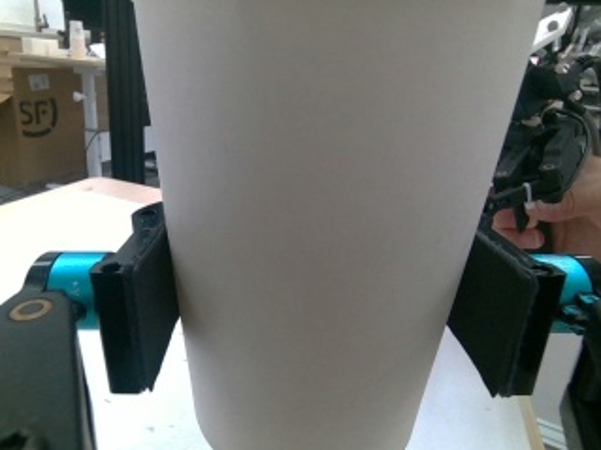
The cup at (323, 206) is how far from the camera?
about 0.062 metres

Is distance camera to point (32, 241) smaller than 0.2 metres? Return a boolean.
false

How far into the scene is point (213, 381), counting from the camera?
about 0.088 metres

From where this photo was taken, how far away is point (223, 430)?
about 0.093 metres

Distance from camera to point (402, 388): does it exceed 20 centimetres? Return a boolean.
false

